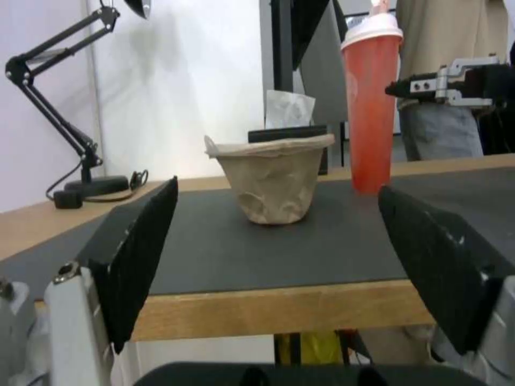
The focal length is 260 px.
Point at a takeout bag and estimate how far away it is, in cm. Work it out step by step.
Position in the image: (270, 175)
Edge pixels: (269, 141), (270, 224)
Apparent size = √((270 − 269)² + (224 − 141)²) = 83 px
Real size ≈ 8.2 cm
Distance from the camera = focal length × real size ÷ apparent size = 260 × 8.2 ÷ 83 = 25.7 cm
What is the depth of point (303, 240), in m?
0.245
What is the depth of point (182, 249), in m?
0.250
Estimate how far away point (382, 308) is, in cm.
16.7
